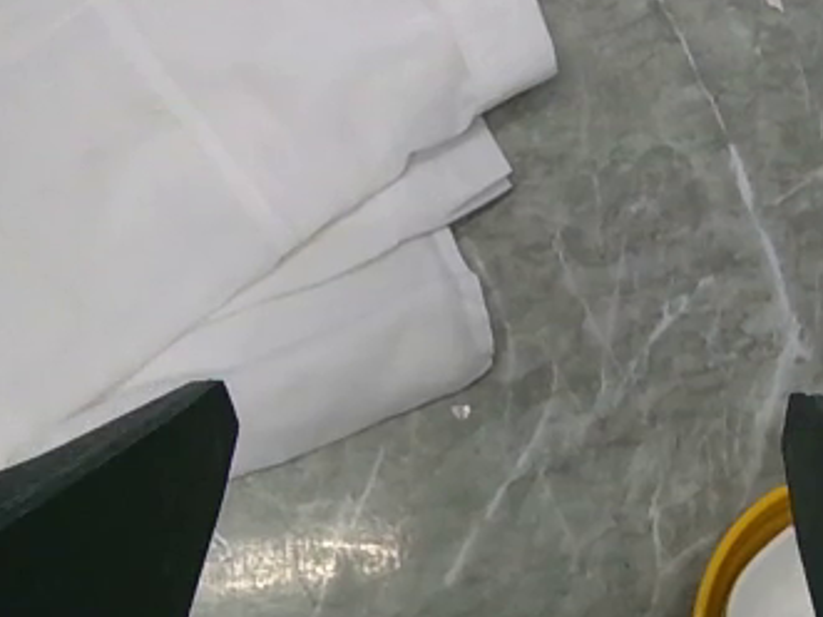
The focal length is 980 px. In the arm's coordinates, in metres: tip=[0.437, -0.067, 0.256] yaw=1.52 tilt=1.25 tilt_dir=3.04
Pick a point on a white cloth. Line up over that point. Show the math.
White cloth: at (58, 150)
Where the gripper would land: (435, 561)
Offset right in the image ≈ -0.155 m
Offset up in the image ≈ 0.144 m
Image right, in the arm's axes = (cos(yaw), sin(yaw)) = (cos(1.52), sin(1.52)) = (0.051, 0.999)
Image up, in the arm's axes = (-sin(yaw), cos(yaw)) = (-0.999, 0.051)
Move = offset right × image right + offset up × image up = -0.155 × (0.051, 0.999) + 0.144 × (-0.999, 0.051) = (-0.152, -0.148) m
Target = tip + move = (0.437, -0.067) + (-0.152, -0.148) = (0.285, -0.215) m
Length of the move = √((-0.152)² + (-0.148)²) = 0.212 m
Lined up to begin with (within 0.02 m)? 0.212 ≥ 0.02, so no
